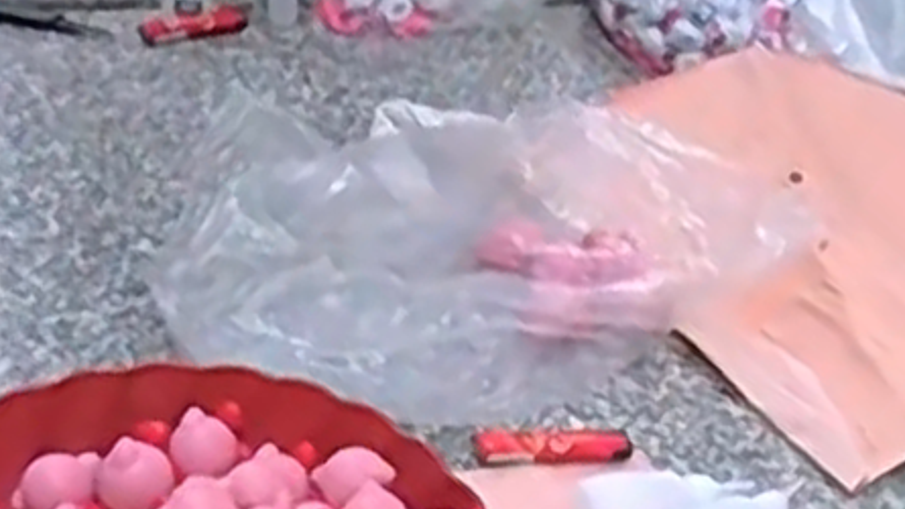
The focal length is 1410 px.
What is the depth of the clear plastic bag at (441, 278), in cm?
74.1
